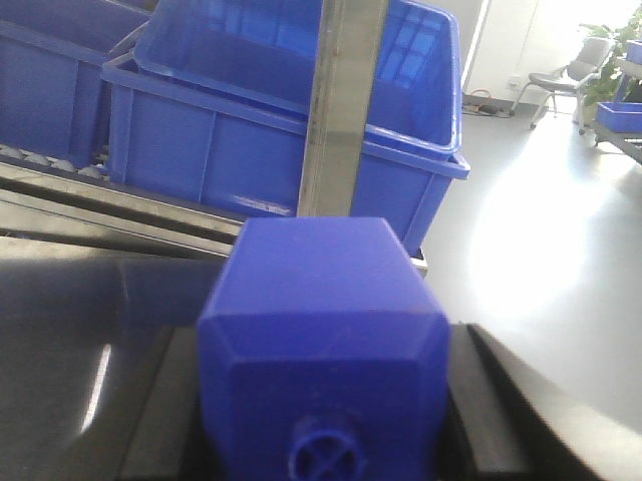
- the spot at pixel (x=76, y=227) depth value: 62.7 centimetres
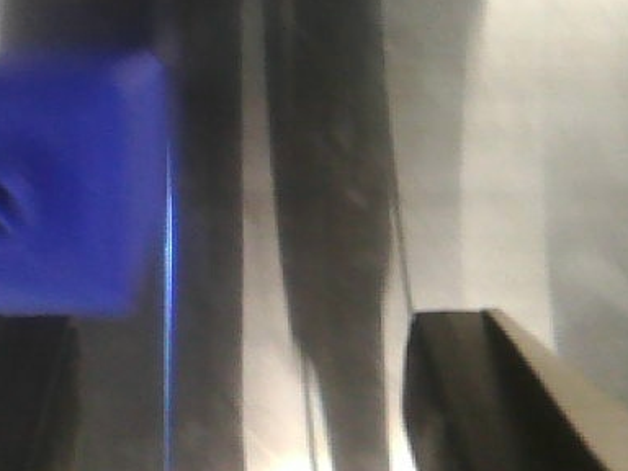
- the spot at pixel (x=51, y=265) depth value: 14.7 centimetres
